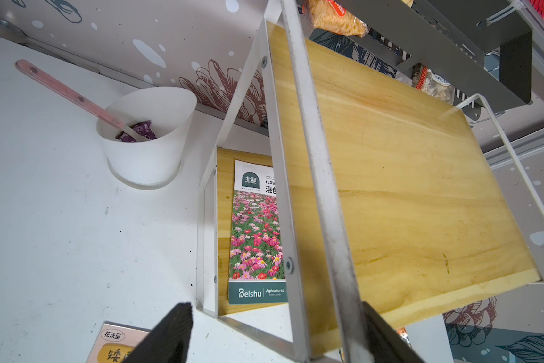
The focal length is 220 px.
left/right shift for the white bowl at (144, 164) (cm; positive means right): -19
camera-to-white bowl distance (cm): 31
